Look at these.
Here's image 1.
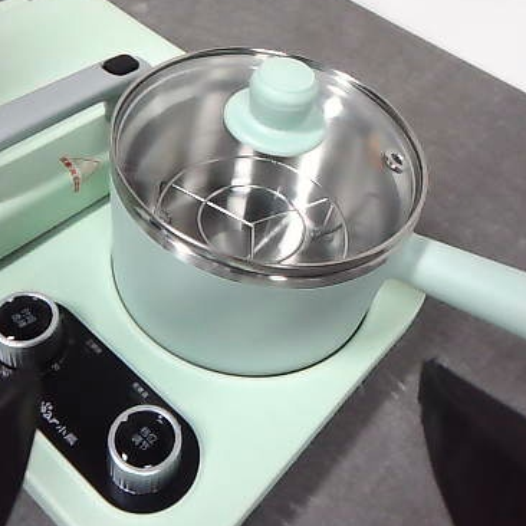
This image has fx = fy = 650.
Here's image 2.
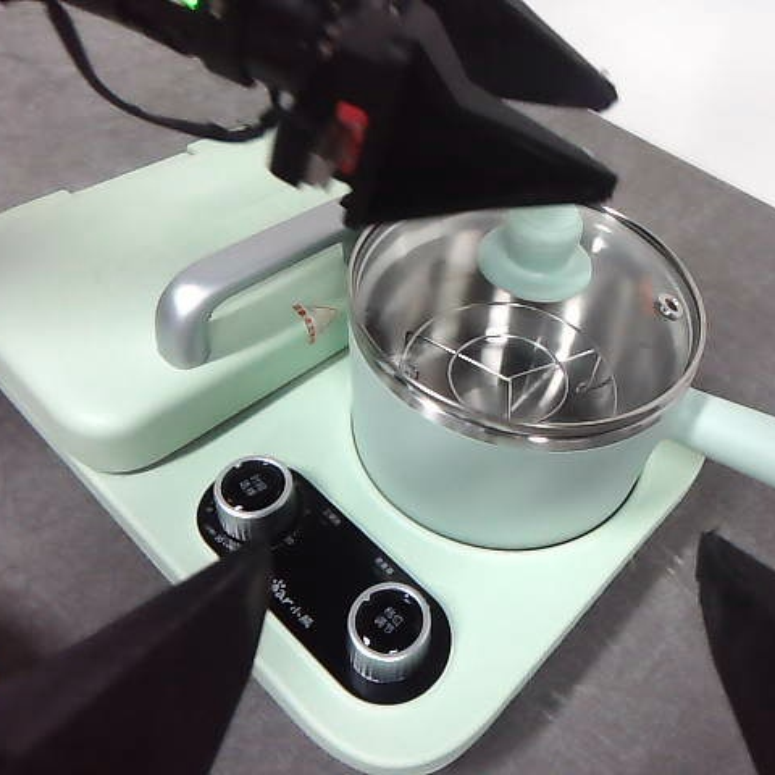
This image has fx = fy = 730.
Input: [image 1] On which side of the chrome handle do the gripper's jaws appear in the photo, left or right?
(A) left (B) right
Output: (B)
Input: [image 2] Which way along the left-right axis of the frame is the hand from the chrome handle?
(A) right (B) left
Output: (A)
